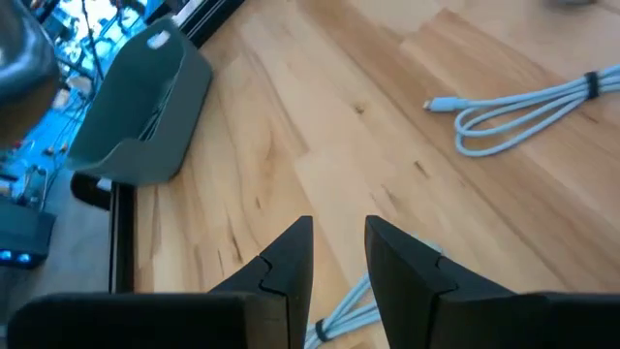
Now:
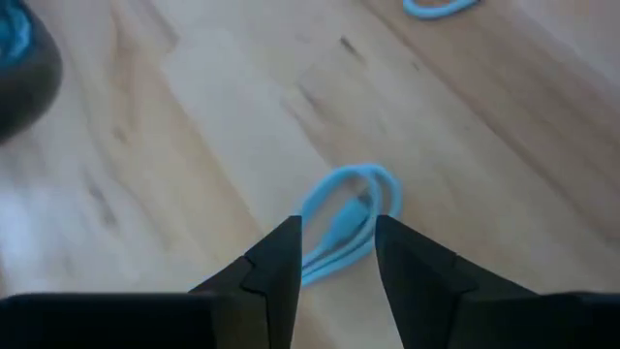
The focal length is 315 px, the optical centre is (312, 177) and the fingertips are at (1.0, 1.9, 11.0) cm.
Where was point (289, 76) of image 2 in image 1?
[378, 180]
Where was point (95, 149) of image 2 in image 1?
[239, 212]
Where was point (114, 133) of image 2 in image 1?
[255, 202]
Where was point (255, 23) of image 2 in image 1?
[360, 146]
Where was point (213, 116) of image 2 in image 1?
[324, 200]
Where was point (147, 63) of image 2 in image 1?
[286, 161]
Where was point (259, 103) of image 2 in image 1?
[356, 195]
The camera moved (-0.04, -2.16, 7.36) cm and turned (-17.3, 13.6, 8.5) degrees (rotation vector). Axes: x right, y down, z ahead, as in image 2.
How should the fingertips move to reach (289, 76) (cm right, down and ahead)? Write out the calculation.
Match in image 1: (378, 180)
Lens distortion: small
Corrected for the turn = (378, 180) rotated by (17.3, -13.6, -8.5) degrees = (296, 78)
Disparity in x = 296 - 289 = 7 px, too small to triangulate
Depth by eye ~ 14.3 cm
Right of the camera = (x - centre x) * depth / focal length = (289 - 312) * 14.3 / 315 = -1.0 cm
Down from the camera = (y - centre y) * depth / focal length = (76 - 177) * 14.3 / 315 = -4.6 cm
From the fingertips = (right, down, depth) - fingertips = (-1.0, -4.6, 14.3) - (1.0, 1.9, 11.0) = (-2.0, -6.5, 3.3) cm
Between the fingers? no
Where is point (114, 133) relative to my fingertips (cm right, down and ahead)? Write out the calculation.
Match in image 1: (255, 202)
Lens distortion: small
Corrected for the turn = (255, 202) rotated by (17.3, -13.6, -8.5) degrees = (168, 119)
Disparity in x = 168 - 114 = 54 px
Pixels from centre = 168 - 312 = -144 px
Depth = (focal length * move right - pixels from centre * move ahead) / disparity = (315 * (-0.04) - (-144) * 7.36) / 54 = (-12.6 - (-1059.84)) / 54 = 1047.24 / 54 = 19.4 cm
Right of the camera = (x - centre x) * depth / focal length = (114 - 312) * 19.4 / 315 = -12.2 cm
Down from the camera = (y - centre y) * depth / focal length = (133 - 177) * 19.4 / 315 = -2.7 cm
From the fingertips = (right, down, depth) - fingertips = (-12.2, -2.7, 19.4) - (1.0, 1.9, 11.0) = (-13.2, -4.6, 8.4) cm
Between the fingers? no
